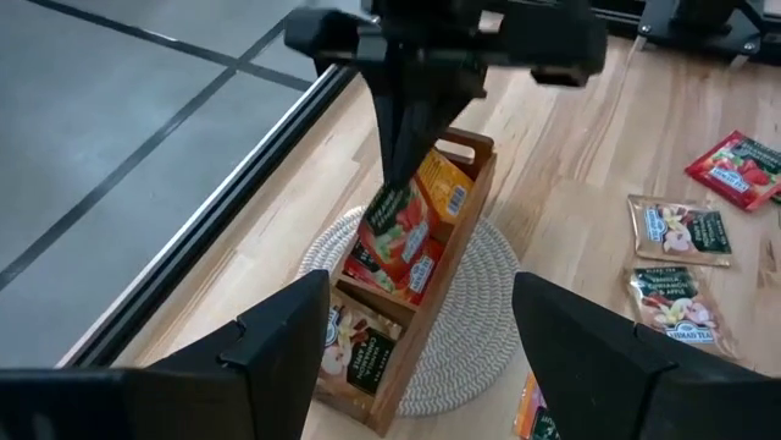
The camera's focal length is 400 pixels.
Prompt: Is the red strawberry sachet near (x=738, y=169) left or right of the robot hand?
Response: right

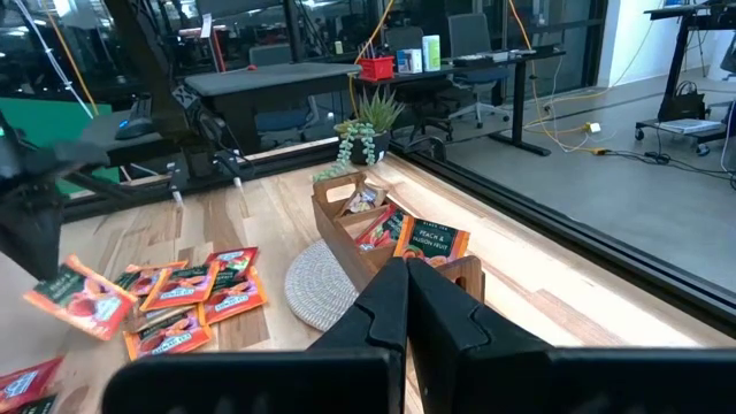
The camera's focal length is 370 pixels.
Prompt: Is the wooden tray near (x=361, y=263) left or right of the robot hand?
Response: left

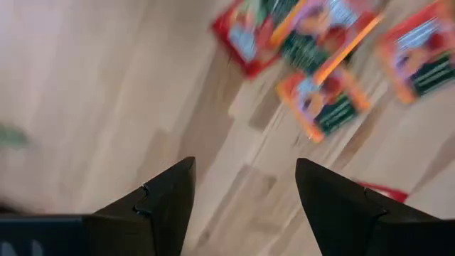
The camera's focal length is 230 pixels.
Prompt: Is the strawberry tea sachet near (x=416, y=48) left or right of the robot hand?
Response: right

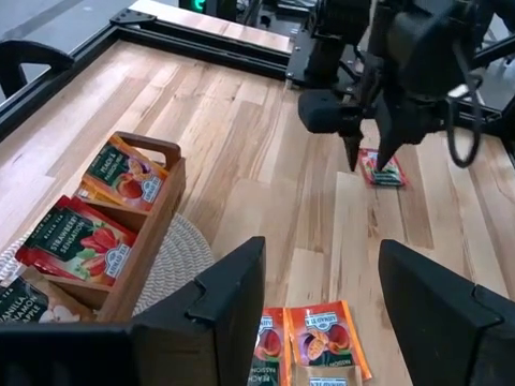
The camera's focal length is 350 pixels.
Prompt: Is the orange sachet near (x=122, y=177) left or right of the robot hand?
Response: left

